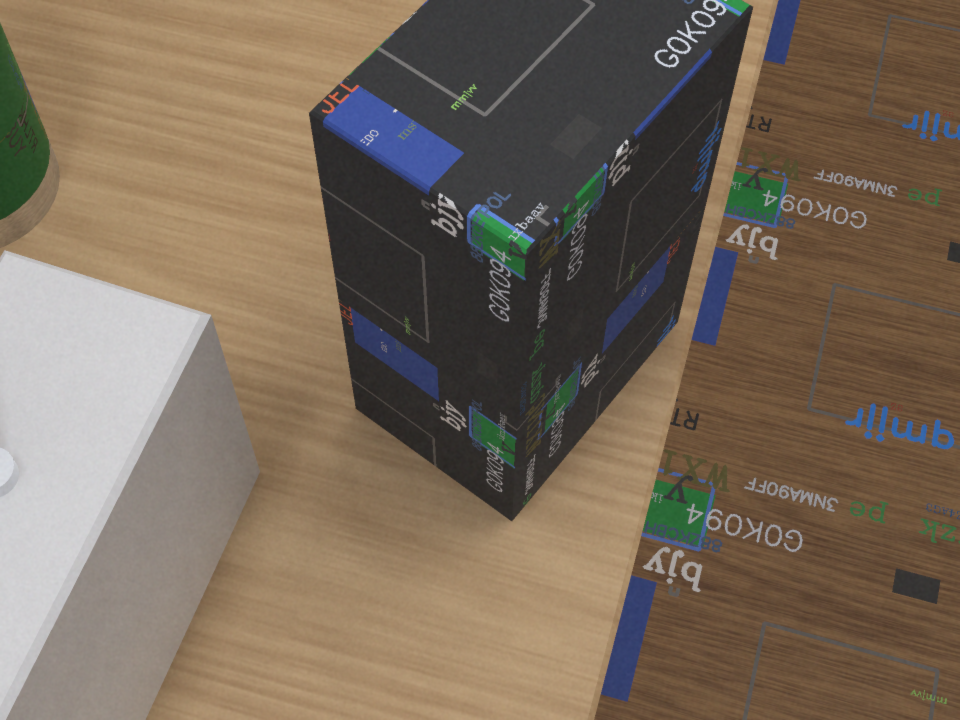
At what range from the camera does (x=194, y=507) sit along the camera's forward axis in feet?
1.44

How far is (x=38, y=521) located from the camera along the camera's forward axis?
0.37 metres

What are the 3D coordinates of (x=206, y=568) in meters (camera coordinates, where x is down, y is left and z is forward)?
(0.067, 0.087, 0.470)

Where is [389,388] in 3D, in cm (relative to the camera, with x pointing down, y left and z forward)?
(0.9, 2.9, 47.2)

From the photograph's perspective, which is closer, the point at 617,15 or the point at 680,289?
the point at 617,15

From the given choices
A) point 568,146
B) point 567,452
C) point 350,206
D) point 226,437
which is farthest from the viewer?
point 567,452

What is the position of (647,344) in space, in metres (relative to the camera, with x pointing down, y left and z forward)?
(-0.005, -0.057, 0.505)

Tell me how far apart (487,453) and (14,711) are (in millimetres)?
164

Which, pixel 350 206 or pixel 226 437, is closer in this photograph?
pixel 350 206

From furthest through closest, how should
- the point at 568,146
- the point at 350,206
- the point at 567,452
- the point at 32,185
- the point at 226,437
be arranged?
the point at 32,185
the point at 567,452
the point at 226,437
the point at 350,206
the point at 568,146

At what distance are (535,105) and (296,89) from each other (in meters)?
0.23

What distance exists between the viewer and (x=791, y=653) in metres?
1.40

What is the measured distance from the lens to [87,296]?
40.5 cm

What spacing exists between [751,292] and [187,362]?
1257 millimetres

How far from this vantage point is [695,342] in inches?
61.64

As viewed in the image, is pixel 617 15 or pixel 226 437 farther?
pixel 226 437

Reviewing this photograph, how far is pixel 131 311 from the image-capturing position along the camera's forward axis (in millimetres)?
402

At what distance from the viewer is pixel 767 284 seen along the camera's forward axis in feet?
5.25

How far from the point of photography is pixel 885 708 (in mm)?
1378

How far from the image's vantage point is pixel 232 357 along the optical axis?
1.703 ft

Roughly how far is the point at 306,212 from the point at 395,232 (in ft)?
0.56

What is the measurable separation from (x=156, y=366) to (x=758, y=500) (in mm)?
1153
